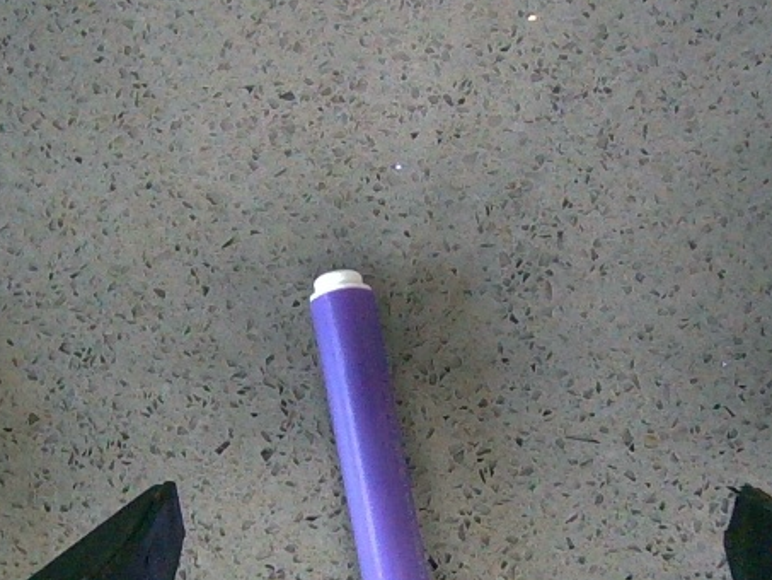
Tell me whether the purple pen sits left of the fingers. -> Yes
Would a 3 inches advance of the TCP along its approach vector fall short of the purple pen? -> No
